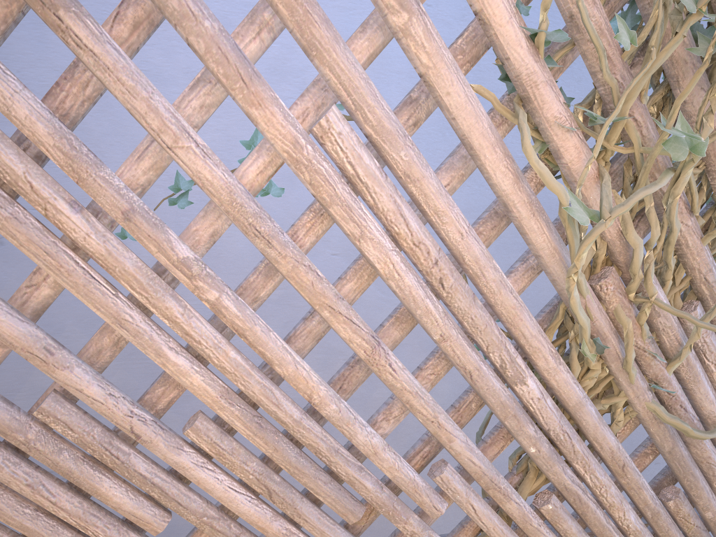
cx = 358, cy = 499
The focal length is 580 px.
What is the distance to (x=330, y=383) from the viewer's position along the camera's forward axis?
0.73 meters

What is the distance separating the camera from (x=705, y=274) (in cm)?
76

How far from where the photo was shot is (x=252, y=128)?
178cm

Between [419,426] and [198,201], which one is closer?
[198,201]

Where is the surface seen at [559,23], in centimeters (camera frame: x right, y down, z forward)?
(64, -151, 183)

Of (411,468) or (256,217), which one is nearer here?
(256,217)

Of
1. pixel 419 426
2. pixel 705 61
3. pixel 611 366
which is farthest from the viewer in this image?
pixel 419 426

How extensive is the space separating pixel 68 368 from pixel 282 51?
1.66 meters

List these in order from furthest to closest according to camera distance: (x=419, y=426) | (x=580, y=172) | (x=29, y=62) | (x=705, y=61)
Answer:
(x=419, y=426)
(x=29, y=62)
(x=580, y=172)
(x=705, y=61)

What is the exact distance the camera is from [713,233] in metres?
0.72

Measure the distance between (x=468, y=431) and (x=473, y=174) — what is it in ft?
3.01

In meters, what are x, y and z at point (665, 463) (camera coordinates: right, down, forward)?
(1.40, -0.16, 2.63)

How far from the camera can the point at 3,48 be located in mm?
1583

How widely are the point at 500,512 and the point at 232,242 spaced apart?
1483mm

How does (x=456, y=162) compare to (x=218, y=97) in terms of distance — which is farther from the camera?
(x=456, y=162)

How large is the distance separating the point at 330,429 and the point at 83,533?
1.61 meters

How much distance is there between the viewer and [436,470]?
77cm

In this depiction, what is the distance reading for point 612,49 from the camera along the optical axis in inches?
23.8

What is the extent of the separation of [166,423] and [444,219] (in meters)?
1.67

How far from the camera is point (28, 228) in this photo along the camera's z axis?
51 cm

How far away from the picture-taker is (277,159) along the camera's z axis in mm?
606

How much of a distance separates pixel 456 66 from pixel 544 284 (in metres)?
1.75

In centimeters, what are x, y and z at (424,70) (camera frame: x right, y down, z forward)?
(7, -42, 57)
